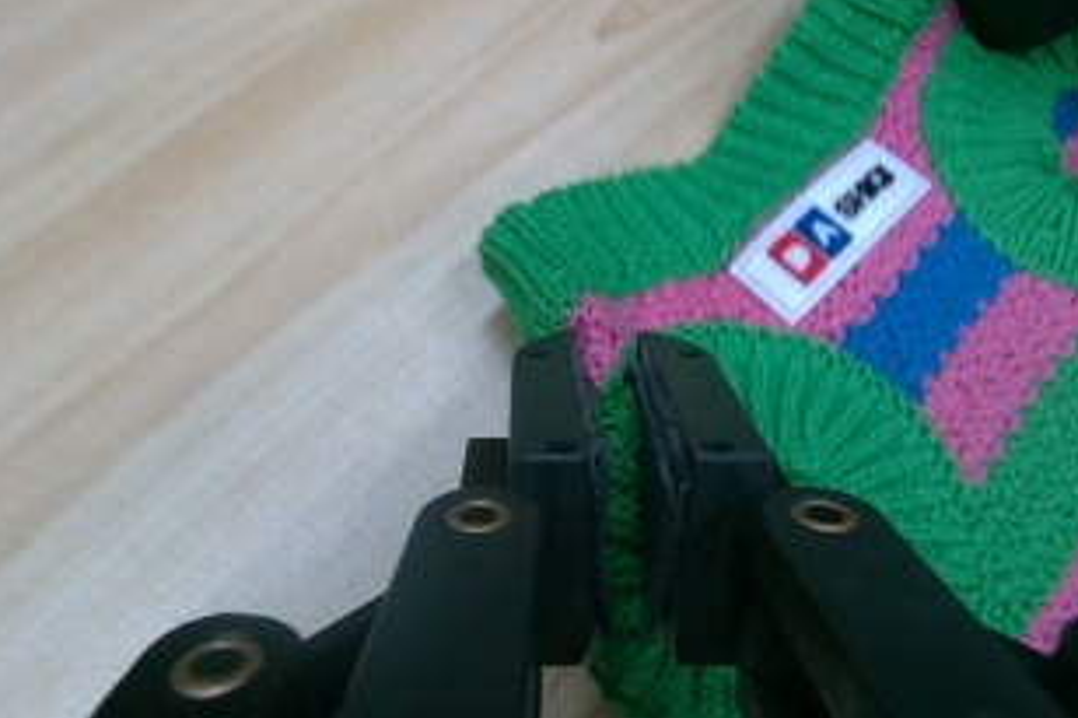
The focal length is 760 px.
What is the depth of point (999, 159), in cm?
12.5
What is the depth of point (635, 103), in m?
0.148
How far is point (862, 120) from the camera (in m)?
0.129
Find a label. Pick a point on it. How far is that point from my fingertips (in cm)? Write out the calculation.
Where the fingertips would meet: at (621, 423), depth ~ 11.2 cm
Label: at (827, 225), depth ~ 11.8 cm
Forward = object depth - fingertip depth = 11.8 - 11.2 = 0.6 cm
Right of the fingertips ~ 3.3 cm
Down from the fingertips ~ -3.1 cm
Total distance = sqrt(forward**2 + right**2 + down**2) = sqrt(0.6**2 + 3.3**2 + (-3.1)**2) = 4.6 cm
